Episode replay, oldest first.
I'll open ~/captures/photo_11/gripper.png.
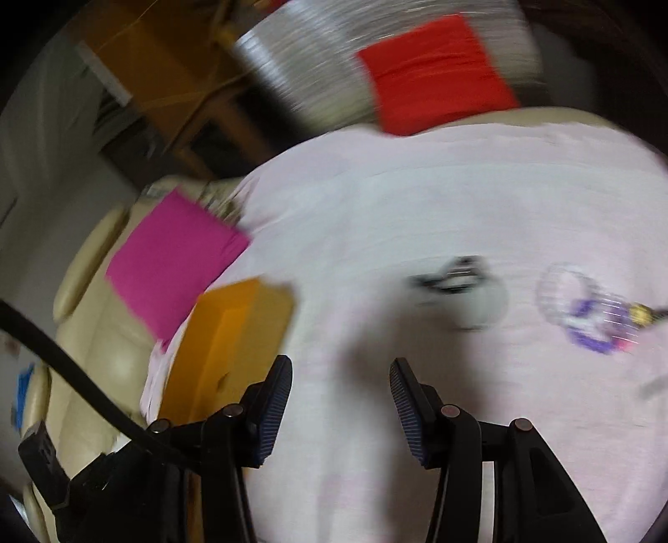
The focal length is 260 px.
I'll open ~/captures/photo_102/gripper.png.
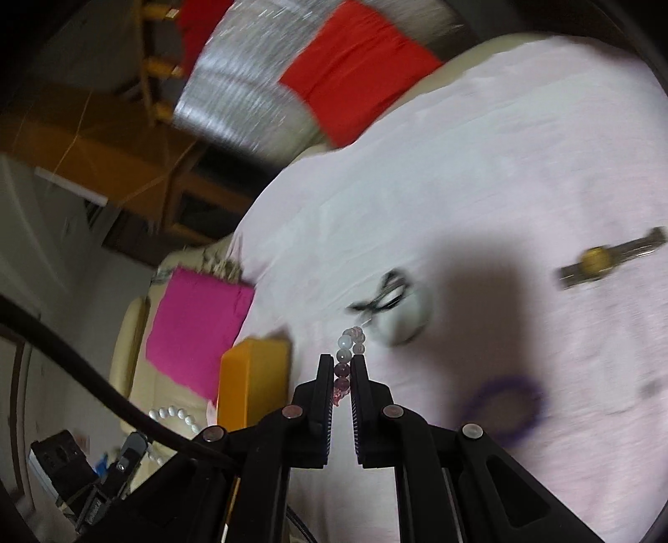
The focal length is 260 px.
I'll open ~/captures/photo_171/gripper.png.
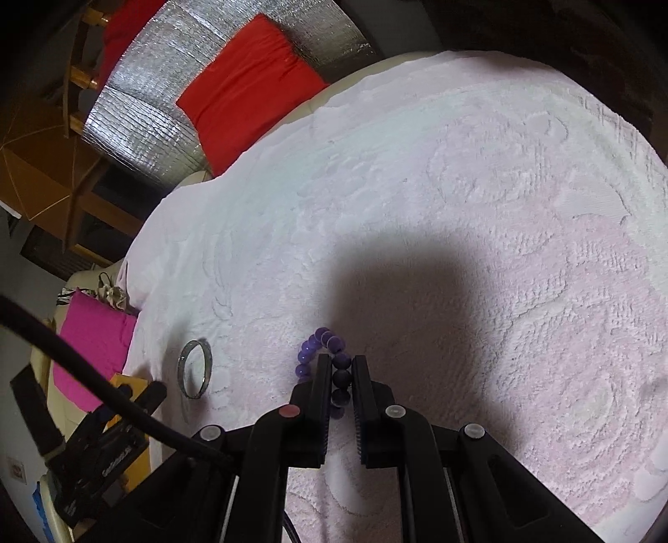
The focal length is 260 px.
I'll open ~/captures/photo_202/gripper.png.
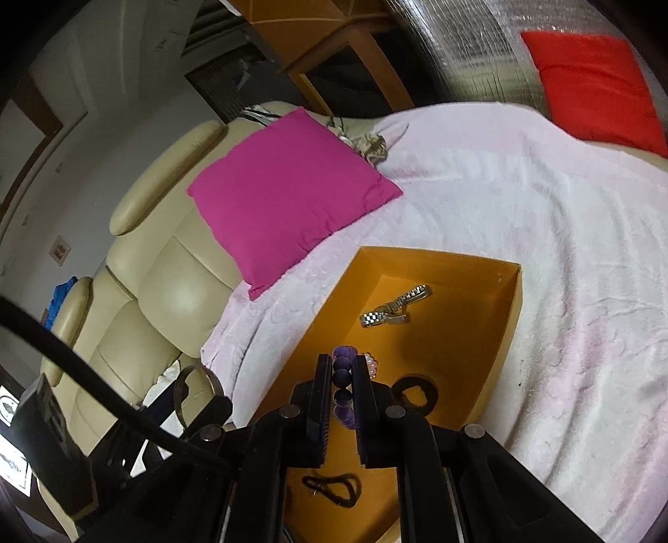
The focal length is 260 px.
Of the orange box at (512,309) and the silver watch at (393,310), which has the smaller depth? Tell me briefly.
That's the orange box.
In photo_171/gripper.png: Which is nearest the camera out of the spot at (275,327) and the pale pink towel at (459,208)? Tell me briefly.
The pale pink towel at (459,208) is in front.
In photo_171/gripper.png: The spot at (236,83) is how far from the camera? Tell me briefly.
47.8 centimeters or so.
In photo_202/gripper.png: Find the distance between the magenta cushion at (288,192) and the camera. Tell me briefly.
Close to 48.1 centimeters.
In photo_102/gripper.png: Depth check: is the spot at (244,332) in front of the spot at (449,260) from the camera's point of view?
no
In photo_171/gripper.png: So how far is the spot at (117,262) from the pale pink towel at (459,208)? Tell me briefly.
I get 121.1 centimeters.
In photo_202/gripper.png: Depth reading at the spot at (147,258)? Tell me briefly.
Maybe 60.3 centimeters.
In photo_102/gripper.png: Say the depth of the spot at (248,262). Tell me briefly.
That's 74.6 centimeters.
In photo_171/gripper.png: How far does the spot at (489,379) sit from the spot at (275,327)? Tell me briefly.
They're about 14.6 centimeters apart.
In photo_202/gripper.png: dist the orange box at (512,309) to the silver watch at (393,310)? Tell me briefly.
Looks like 14.9 centimeters.
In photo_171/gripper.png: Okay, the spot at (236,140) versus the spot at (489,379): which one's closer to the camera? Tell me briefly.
The nearer one is the spot at (489,379).
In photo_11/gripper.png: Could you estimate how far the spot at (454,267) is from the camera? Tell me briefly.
Roughly 23.0 centimeters from the viewpoint.
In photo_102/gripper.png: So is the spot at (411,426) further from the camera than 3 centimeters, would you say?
yes
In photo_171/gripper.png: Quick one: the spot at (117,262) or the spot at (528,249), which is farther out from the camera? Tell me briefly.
The spot at (117,262) is farther.
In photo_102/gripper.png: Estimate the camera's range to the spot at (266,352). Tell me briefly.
35.6 centimeters, roughly.
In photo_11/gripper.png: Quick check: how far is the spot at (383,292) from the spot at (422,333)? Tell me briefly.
Estimated: 6.8 centimeters.
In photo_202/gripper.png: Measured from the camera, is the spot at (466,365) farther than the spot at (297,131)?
no
